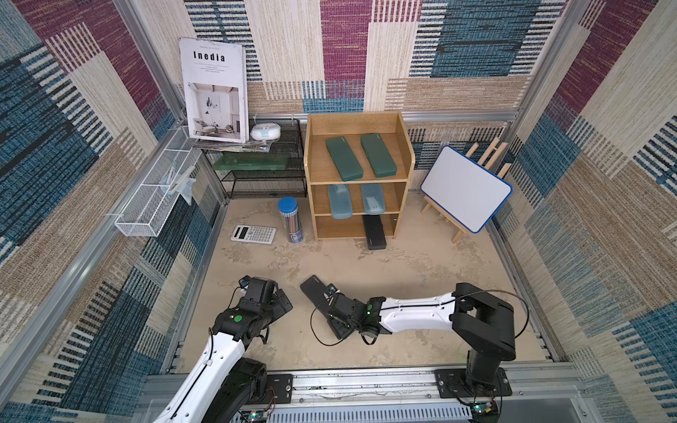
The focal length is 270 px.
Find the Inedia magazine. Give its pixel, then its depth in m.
(215, 72), 0.772 m
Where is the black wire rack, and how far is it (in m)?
(252, 183), 1.211 m
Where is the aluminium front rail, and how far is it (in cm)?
(404, 396), 74.2 cm
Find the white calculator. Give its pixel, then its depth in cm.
(240, 233), 108.5 cm
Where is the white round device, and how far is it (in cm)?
(262, 131), 88.7 cm
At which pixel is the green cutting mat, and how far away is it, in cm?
(233, 161), 100.2 cm
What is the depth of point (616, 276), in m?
0.649
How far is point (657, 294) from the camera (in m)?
0.568
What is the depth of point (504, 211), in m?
1.089
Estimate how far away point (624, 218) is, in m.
0.626
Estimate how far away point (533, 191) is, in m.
0.925
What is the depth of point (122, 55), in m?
0.705
